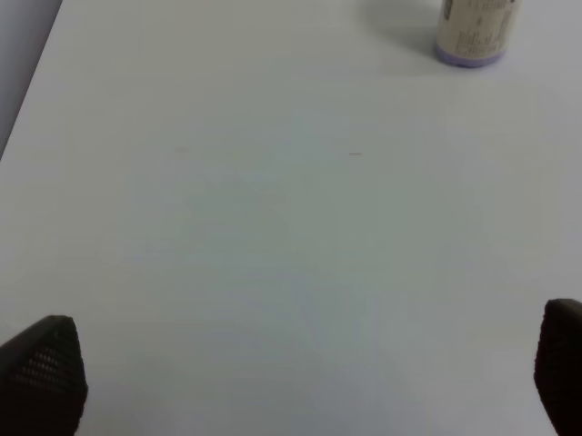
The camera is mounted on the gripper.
- how far is the can off the gripper centerline, left or right?
a) 14.8 cm left b) 14.8 cm right
- b)
- From this vantage point, how far off is the can?
a) 45.1 cm b) 31.8 cm
- a)
